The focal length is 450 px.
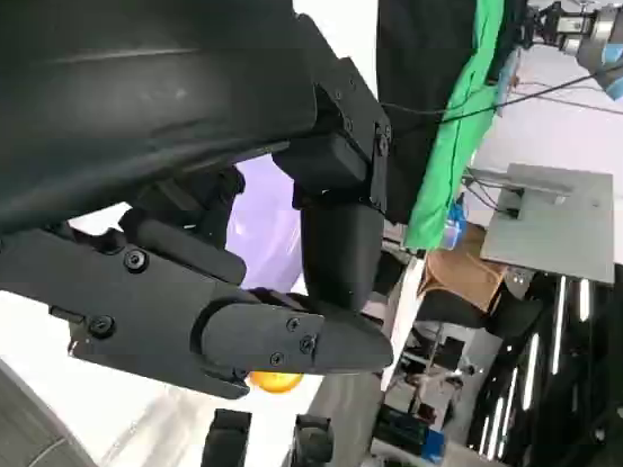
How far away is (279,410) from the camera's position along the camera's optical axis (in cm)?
61.7

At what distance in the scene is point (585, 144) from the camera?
2.031 metres

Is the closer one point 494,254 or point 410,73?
point 410,73

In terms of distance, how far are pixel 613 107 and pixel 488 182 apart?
0.863 m

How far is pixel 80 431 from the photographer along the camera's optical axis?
254 millimetres

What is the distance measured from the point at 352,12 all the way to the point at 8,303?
1.389 ft

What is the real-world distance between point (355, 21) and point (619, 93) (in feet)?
3.613

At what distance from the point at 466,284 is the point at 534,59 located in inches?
47.53

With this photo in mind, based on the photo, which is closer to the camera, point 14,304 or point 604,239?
point 14,304

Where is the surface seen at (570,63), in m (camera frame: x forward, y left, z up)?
(1.872, -1.106, 0.730)

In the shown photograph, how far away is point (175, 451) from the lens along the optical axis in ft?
1.189

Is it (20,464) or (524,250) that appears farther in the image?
(524,250)

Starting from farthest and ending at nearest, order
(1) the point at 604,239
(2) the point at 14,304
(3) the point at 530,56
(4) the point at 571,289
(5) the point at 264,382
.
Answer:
(4) the point at 571,289 > (3) the point at 530,56 > (1) the point at 604,239 > (5) the point at 264,382 > (2) the point at 14,304

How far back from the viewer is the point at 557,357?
4855mm

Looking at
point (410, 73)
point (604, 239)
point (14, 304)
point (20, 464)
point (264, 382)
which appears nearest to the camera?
point (14, 304)

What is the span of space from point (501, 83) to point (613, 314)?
4.083m

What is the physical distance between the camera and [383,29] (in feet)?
2.451

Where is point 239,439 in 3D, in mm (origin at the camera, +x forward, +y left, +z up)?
(333, 55, -158)

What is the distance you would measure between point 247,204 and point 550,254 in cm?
118.2

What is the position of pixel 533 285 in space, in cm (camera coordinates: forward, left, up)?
(555.4, -283.3, -66.6)

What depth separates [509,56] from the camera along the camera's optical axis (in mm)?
1153

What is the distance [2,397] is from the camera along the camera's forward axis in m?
0.960

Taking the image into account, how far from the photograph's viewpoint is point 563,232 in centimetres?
133.5
